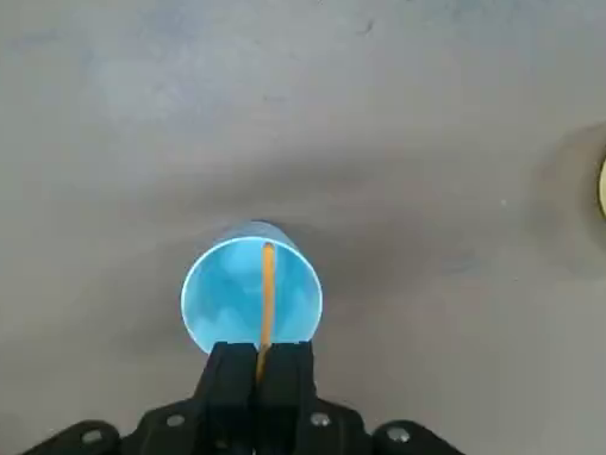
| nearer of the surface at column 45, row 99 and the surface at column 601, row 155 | surface at column 45, row 99 |
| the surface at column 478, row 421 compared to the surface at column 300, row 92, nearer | surface at column 300, row 92 |
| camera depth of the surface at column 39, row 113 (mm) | 289 |
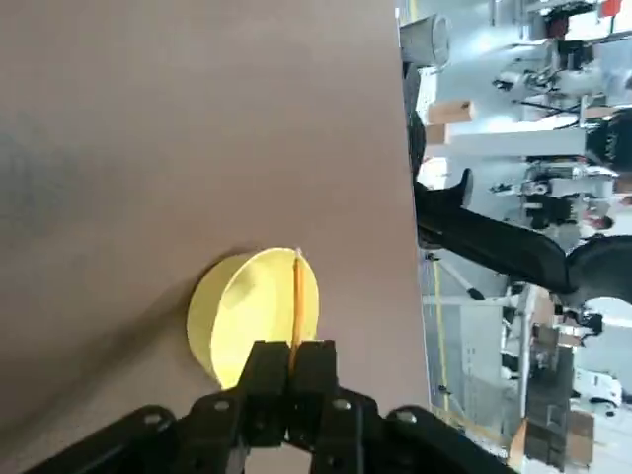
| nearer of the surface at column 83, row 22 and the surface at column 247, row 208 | surface at column 83, row 22 |
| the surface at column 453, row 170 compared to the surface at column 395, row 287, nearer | surface at column 395, row 287 |
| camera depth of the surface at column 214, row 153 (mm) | 290 |
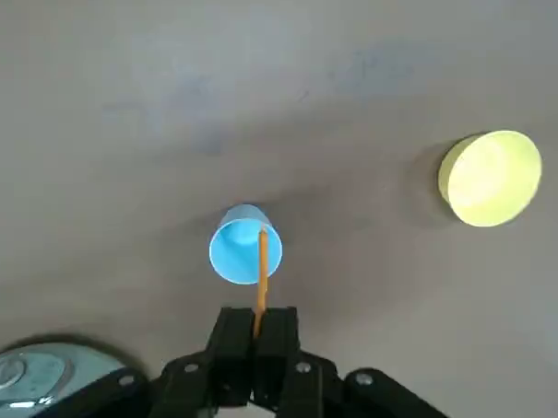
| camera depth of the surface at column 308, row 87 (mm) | 408 |
